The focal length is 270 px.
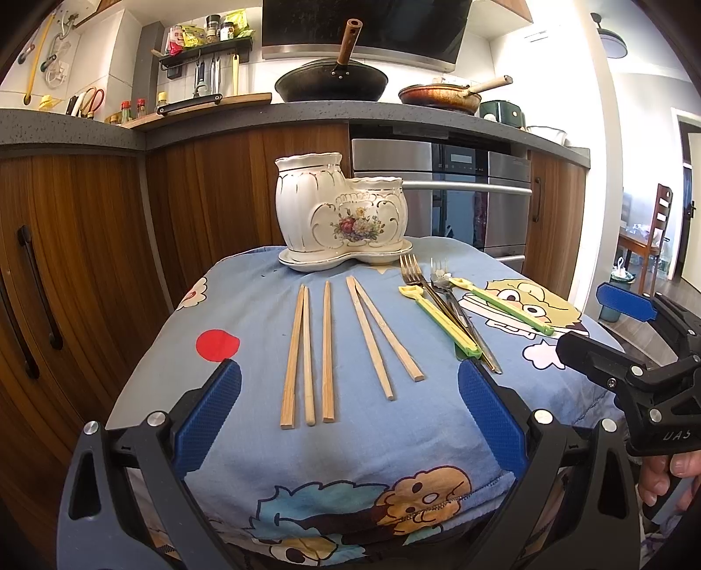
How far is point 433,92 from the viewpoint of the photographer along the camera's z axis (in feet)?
2.313

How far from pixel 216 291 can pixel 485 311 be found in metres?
0.301

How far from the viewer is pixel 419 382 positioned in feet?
0.519

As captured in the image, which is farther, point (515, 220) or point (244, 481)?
point (515, 220)

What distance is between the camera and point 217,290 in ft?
0.987

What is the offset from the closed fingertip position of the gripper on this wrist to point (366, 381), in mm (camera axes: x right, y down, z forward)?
(13, 25, 34)

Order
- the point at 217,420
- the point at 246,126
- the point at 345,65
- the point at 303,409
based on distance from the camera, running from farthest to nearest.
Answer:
the point at 345,65, the point at 246,126, the point at 303,409, the point at 217,420

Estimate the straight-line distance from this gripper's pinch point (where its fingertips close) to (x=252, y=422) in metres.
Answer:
0.069

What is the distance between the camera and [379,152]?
0.552 meters

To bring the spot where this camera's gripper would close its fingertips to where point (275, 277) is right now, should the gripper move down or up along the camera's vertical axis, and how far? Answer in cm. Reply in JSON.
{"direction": "up", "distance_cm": 4.8}

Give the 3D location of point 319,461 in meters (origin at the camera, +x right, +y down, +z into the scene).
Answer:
(-0.014, 0.086, 0.113)

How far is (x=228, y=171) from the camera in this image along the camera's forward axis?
0.490 m

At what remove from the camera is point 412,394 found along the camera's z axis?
15.0cm

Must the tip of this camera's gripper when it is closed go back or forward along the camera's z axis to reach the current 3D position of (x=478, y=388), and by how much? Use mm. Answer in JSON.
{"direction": "back", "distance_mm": 39}

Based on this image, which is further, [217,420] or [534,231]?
[534,231]

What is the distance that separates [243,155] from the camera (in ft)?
1.593

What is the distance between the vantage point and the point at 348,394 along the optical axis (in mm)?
155

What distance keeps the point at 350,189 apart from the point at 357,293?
134mm

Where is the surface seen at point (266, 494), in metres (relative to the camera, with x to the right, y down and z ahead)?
(-0.039, 0.101, 0.099)

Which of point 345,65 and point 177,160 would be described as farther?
point 345,65

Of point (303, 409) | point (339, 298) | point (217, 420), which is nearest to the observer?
point (217, 420)

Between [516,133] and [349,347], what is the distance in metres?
0.784

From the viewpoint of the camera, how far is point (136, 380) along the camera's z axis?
0.153 meters

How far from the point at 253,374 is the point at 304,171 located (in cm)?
22.9

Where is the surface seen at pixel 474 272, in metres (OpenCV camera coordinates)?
(0.168, -0.020, 0.328)

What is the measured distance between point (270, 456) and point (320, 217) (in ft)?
0.840

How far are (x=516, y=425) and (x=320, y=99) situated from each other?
2.744 ft
